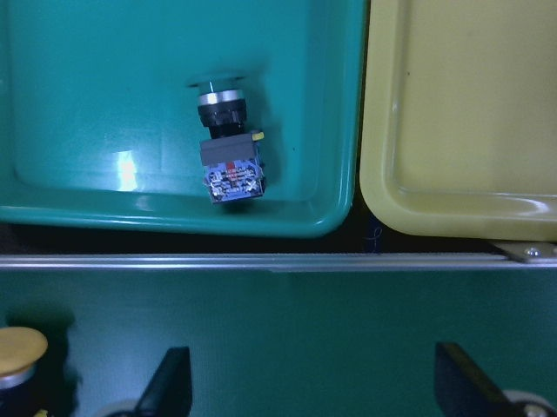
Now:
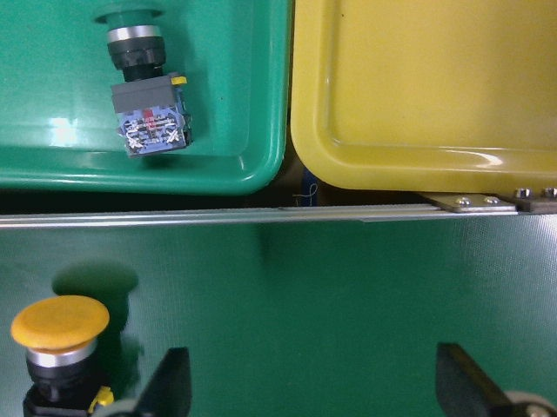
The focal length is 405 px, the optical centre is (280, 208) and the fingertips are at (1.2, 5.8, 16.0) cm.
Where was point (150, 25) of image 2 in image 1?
[235, 89]
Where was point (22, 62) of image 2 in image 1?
[120, 119]
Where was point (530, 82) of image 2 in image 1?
out of view
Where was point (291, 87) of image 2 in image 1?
[361, 139]
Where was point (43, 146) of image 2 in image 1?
[135, 191]
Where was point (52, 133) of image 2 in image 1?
[142, 180]
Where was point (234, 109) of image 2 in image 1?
[305, 158]
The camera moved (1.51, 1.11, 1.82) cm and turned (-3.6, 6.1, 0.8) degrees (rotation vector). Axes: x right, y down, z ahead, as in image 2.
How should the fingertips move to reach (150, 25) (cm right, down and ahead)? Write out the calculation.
Same point in image 1: (235, 89)
Lens distortion: small
Corrected for the turn = (235, 89) rotated by (3.6, -6.1, -0.8) degrees = (187, 59)
Disparity in x = 187 − 150 = 37 px
Pixels from centre = 187 − 280 = -93 px
Depth = (focal length × move right − pixels from centre × move ahead) / disparity = (405 × 1.51 − (-93) × 1.82) / 37 = (611.55 − (-169.26)) / 37 = 780.81 / 37 = 21.1 cm
Right of the camera = (x − centre x) × depth / focal length = (150 − 280) × 21.1 / 405 = -6.8 cm
Down from the camera = (y − centre y) × depth / focal length = (25 − 208) × 21.1 / 405 = -9.5 cm
From the fingertips = (right, down, depth) − fingertips = (-6.8, -9.5, 21.1) − (1.2, 5.8, 16.0) = (-8.0, -15.3, 5.1) cm
Is that point where the fingertips would close? no
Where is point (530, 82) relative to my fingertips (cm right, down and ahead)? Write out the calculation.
Same point in image 1: out of view, so can't triangulate
Depth by eye ≈ 24.9 cm
Right of the camera = (x − centre x) × depth / focal length = (530 − 280) × 24.9 / 405 = 15.4 cm
Down from the camera = (y − centre y) × depth / focal length = (82 − 208) × 24.9 / 405 = -7.7 cm
From the fingertips = (right, down, depth) − fingertips = (15.4, -7.7, 24.9) − (1.2, 5.8, 16.0) = (14.2, -13.5, 8.9) cm
Is that point where the fingertips would close? no
